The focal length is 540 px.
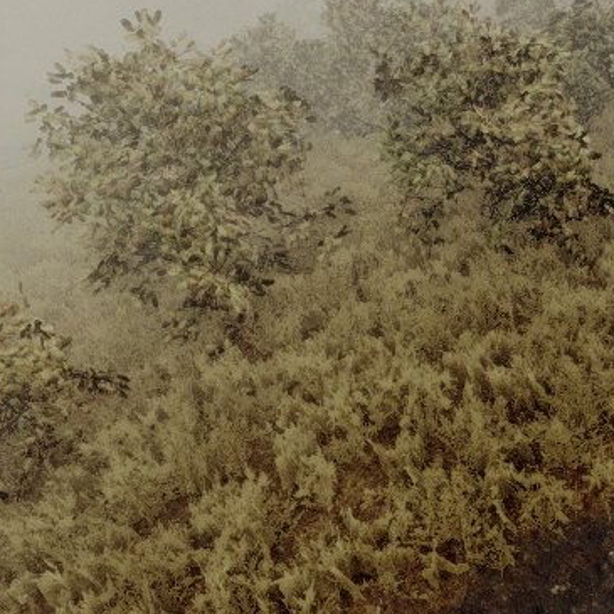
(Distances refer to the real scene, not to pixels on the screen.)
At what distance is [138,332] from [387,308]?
11.5 ft

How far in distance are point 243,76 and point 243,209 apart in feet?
6.42

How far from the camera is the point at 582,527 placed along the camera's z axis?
3932 mm

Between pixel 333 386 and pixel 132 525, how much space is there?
82.6 inches

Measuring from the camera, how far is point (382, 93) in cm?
662

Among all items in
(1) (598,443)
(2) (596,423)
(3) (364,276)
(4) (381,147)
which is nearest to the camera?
(1) (598,443)

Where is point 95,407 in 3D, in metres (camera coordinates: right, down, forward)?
(-2.07, 0.95, 6.04)

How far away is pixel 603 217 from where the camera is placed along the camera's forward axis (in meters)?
5.96

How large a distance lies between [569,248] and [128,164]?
16.5 feet

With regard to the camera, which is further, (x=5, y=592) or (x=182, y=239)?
(x=182, y=239)

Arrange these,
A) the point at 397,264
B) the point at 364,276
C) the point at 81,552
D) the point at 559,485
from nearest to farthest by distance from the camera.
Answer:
the point at 559,485
the point at 81,552
the point at 397,264
the point at 364,276

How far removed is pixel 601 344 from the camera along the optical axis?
15.4 feet

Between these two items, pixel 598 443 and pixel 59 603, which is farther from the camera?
pixel 59 603

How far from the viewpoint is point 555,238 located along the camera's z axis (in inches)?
252

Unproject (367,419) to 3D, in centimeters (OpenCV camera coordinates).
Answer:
(63, 107, 549)

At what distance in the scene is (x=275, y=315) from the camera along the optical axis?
6931 millimetres

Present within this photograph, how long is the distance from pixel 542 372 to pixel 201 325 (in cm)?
447

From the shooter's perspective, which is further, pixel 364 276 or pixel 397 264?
pixel 364 276

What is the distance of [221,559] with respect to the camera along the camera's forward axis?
167 inches

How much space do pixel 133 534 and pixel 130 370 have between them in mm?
2253

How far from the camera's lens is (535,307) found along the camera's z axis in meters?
5.81

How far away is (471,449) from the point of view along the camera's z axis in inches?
170
